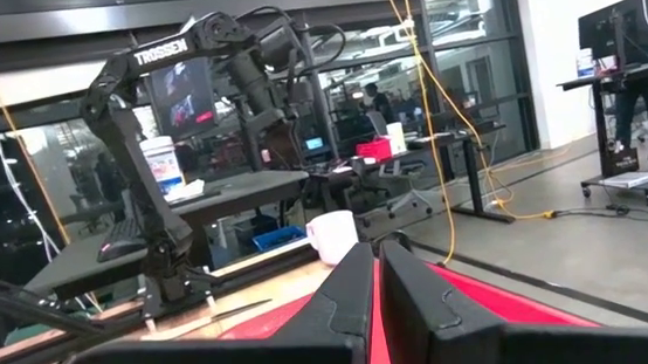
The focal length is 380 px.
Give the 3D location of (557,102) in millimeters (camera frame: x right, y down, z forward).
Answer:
(3160, -1077, 5011)

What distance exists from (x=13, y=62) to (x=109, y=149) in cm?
362.4

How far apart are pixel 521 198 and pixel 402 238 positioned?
3.577 m

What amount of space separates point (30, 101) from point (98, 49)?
0.730m

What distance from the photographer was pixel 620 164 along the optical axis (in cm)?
334.1

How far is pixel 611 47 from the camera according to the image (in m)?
3.159

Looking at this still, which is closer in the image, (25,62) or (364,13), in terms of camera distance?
(25,62)

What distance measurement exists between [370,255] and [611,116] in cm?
423.2

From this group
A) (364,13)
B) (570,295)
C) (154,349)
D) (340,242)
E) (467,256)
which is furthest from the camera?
(364,13)

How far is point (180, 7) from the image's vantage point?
371.3 centimetres

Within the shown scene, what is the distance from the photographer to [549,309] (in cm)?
40.3

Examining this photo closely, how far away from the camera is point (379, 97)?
4415mm

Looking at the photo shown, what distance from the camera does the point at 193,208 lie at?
109.2 cm

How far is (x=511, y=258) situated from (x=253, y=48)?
8.454 ft

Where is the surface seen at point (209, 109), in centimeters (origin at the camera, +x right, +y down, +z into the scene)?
(-35.3, -22.5, 119.6)

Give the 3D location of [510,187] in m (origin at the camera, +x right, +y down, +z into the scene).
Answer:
(2.144, 0.068, 4.262)

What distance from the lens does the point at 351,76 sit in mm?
4406

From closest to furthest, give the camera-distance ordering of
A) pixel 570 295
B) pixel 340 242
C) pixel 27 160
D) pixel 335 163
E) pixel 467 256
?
pixel 340 242 → pixel 570 295 → pixel 467 256 → pixel 335 163 → pixel 27 160

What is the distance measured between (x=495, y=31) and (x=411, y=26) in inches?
55.18

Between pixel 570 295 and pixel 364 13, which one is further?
pixel 364 13

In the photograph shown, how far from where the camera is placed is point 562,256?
2454mm

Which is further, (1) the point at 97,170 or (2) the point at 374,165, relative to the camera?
(1) the point at 97,170

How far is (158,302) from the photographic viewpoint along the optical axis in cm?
72.4
